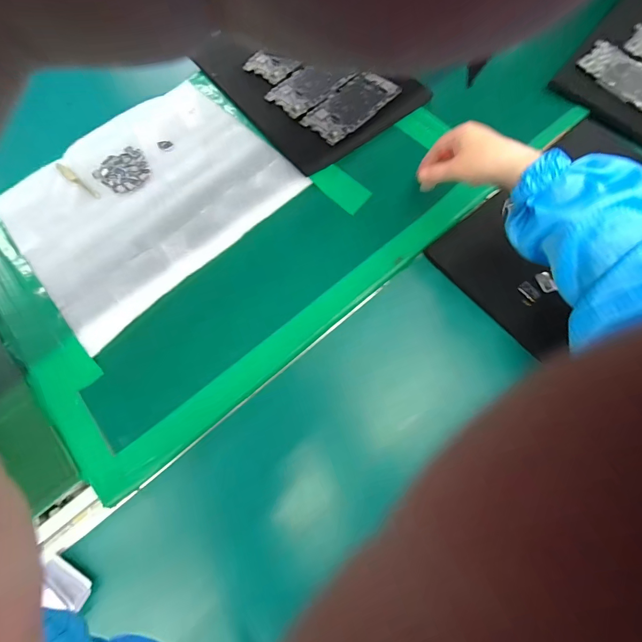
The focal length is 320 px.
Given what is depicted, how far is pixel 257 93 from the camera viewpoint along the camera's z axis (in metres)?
0.519

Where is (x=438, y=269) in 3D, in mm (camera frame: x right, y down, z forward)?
(158, -69, 436)

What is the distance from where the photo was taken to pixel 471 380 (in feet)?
1.493

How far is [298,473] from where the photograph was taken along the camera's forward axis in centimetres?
50.2

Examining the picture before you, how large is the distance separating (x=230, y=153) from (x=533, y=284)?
1.514 feet

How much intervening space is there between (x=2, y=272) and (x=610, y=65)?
935 mm

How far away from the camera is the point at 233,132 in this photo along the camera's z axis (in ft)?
1.623

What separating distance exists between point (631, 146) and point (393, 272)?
419 millimetres

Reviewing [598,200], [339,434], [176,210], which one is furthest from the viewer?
[339,434]

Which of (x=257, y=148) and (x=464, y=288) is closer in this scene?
(x=464, y=288)

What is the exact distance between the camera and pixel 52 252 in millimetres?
431

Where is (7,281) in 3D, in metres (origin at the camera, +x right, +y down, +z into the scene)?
(-0.420, -0.053, 0.435)

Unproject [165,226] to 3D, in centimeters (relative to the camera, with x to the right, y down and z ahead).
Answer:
(-21.5, -13.1, 44.7)

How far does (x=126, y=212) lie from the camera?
1.493ft

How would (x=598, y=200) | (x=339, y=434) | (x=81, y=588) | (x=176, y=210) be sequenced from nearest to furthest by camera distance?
(x=598, y=200), (x=81, y=588), (x=176, y=210), (x=339, y=434)

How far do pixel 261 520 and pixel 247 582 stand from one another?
0.073 metres

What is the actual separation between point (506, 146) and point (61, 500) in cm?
62.2

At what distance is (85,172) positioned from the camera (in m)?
0.479

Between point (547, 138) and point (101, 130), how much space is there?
2.254 ft

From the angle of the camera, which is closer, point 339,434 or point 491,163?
point 491,163

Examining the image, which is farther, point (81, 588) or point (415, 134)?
point (415, 134)

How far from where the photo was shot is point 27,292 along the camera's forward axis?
0.430m

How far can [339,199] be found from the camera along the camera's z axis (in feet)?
1.504
